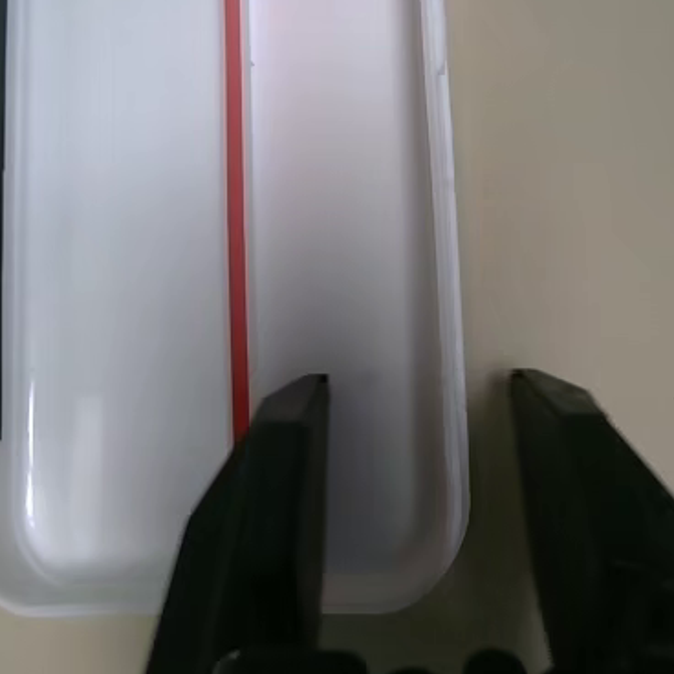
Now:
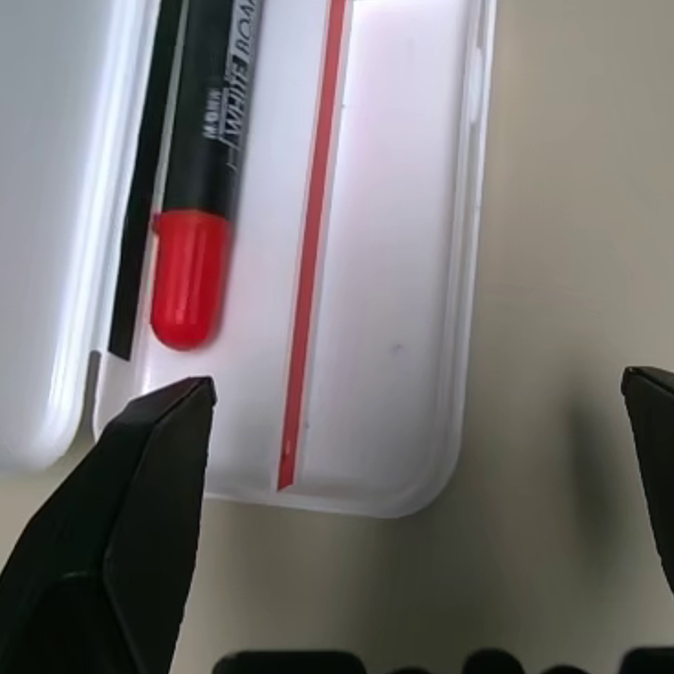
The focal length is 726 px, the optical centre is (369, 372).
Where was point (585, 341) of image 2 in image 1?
[608, 339]
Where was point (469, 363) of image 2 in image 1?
[465, 384]
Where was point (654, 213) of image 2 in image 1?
[670, 167]
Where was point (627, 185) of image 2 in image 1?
[631, 135]
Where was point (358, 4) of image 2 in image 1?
out of view
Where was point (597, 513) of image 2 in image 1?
hidden
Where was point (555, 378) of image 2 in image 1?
hidden
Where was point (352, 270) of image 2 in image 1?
[295, 280]
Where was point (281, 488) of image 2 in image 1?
hidden
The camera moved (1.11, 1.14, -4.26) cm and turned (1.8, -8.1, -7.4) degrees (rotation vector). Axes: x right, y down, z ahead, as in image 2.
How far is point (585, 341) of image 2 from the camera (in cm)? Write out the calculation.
Match in image 1: (608, 339)
Lens distortion: small
Without the rotation = (608, 339) rotated by (-1.8, 8.1, 7.4) degrees = (729, 400)
Shift in x = 729 - 585 = 144 px
Pixels from centre = 729 - 369 = 360 px
Depth = (focal length * move right - pixels from centre * move ahead) / shift = (726 * 1.11 - 360 * (-4.26)) / 144 = (805.86 - (-1533.6)) / 144 = 2339.46 / 144 = 16.2 cm
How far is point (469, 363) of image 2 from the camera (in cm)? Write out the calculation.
Match in image 1: (465, 384)
Lens distortion: small
Without the rotation = (465, 384) rotated by (-1.8, 8.1, 7.4) degrees = (568, 427)
Shift in x = 568 - 469 = 99 px
Pixels from centre = 568 - 369 = 199 px
Depth = (focal length * move right - pixels from centre * move ahead) / shift = (726 * 1.11 - 199 * (-4.26)) / 99 = (805.86 - (-847.74)) / 99 = 1653.6 / 99 = 16.7 cm
